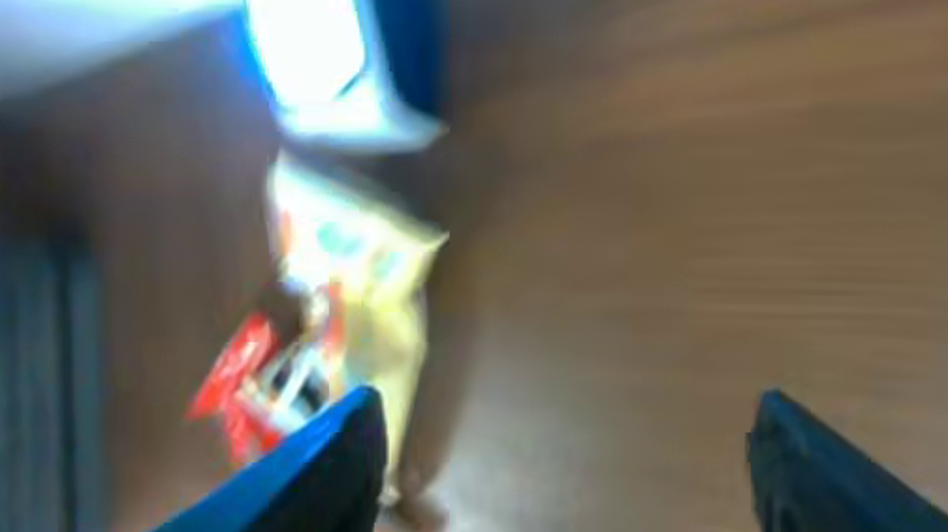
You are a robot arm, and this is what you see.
The TCP reaches the scanner at (315, 21) after a tool-frame translation of 0.148 m left, 0.017 m up and 0.293 m forward.
